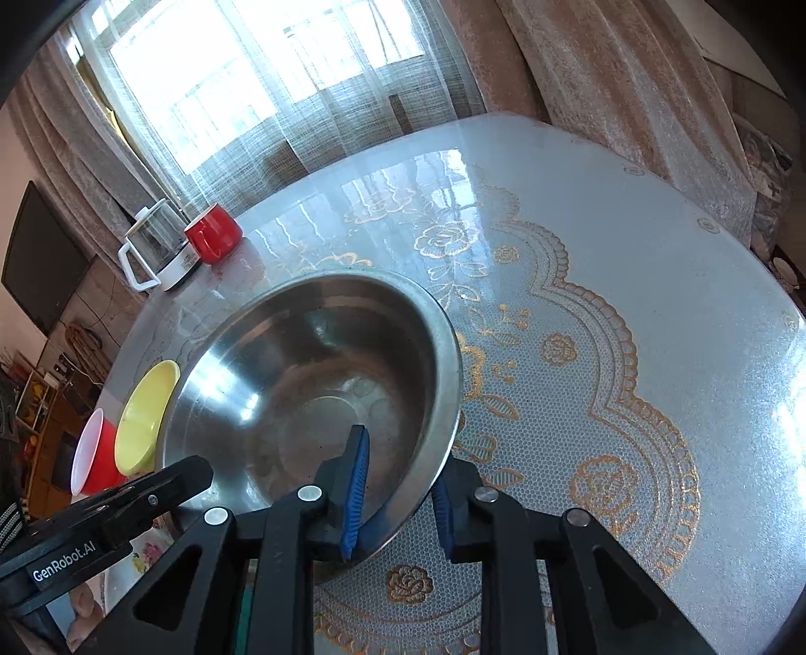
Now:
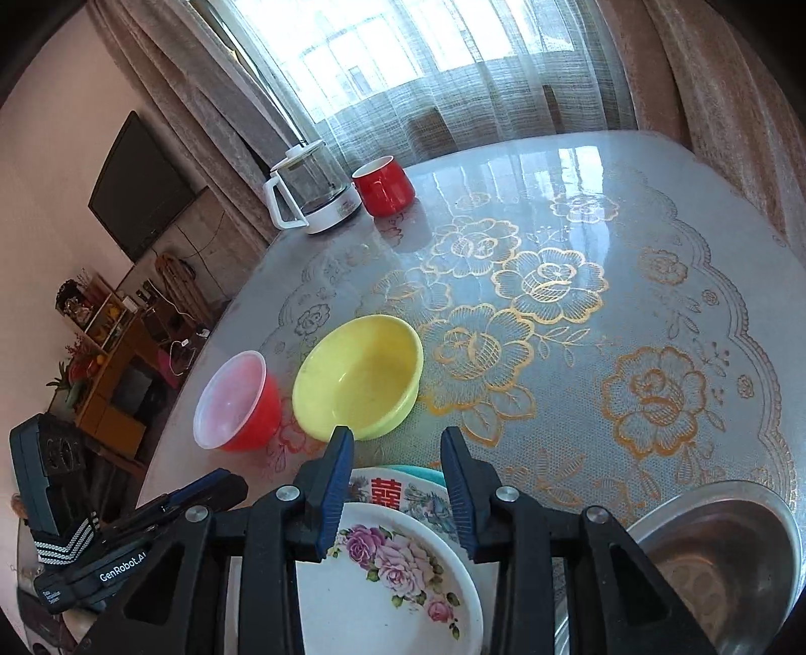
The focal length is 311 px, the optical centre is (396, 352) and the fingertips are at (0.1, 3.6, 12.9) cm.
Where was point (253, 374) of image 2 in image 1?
[96, 429]
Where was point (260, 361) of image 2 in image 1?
[101, 417]
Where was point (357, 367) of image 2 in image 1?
[164, 413]
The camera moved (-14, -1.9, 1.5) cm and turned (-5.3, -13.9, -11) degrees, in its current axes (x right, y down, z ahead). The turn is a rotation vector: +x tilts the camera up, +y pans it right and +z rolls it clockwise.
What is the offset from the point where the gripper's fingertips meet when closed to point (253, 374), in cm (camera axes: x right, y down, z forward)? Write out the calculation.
Same point in image 1: (96, 429)
Lens distortion: too large to triangulate
Depth by eye ≈ 31.4 cm
Right of the camera ≈ -15.6 cm
Down from the camera ≈ 2.4 cm
From the fingertips = (right, down, depth) − fingertips = (-15.6, 2.4, 31.4) − (0.1, 3.6, 12.9) = (-15.7, -1.2, 18.5) cm
Would closing now pinch that exact spot? no
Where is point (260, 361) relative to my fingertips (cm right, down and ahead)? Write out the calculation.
Same point in image 1: (101, 417)
Lens distortion: too large to triangulate
Depth by eye ≈ 29.1 cm
Right of the camera ≈ -13.6 cm
Down from the camera ≈ 0.9 cm
From the fingertips = (right, down, depth) − fingertips = (-13.6, 0.9, 29.1) − (0.1, 3.6, 12.9) = (-13.7, -2.7, 16.2) cm
Would closing now pinch that exact spot? no
